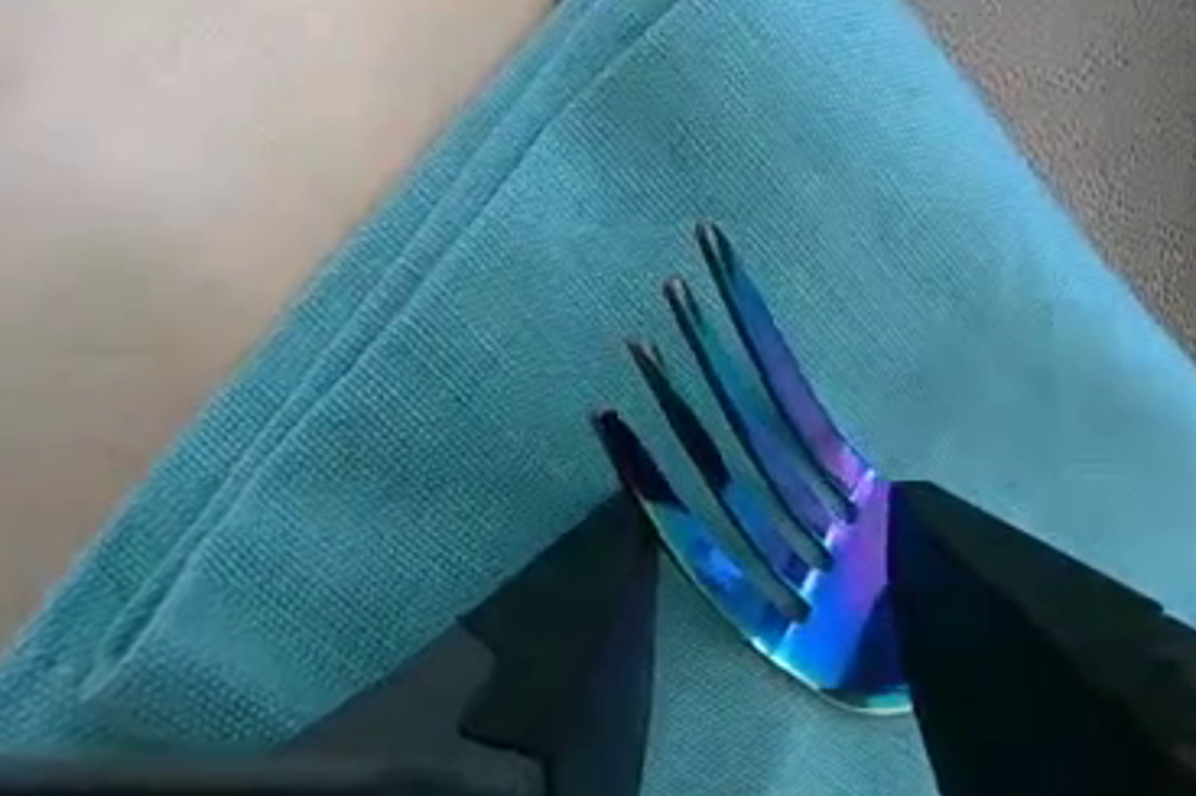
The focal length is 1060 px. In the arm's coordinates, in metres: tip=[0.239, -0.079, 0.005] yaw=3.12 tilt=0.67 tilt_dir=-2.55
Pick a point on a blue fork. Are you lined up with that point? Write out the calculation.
Blue fork: pixel (788, 576)
Going straight down, the gripper lands at: (757, 527)
Offset right in the picture ≈ 0.003 m
Offset up in the picture ≈ -0.006 m
Picture right, in the arm's axes = (cos(yaw), sin(yaw)) = (cos(3.12), sin(3.12)) = (-1.000, 0.022)
Picture up, in the arm's axes = (-sin(yaw), cos(yaw)) = (-0.022, -1.000)
Move = offset right · picture right + offset up · picture up = 0.003 · (-1.000, 0.022) + (-0.006) · (-0.022, -1.000) = (-0.003, 0.006) m
New position = tip + move = (0.239, -0.079) + (-0.003, 0.006) = (0.236, -0.073) m
Length of the move = √((-0.003)² + 0.006²) = 0.007 m
Lined up (within 0.02 m)? 0.007 < 0.02, so yes
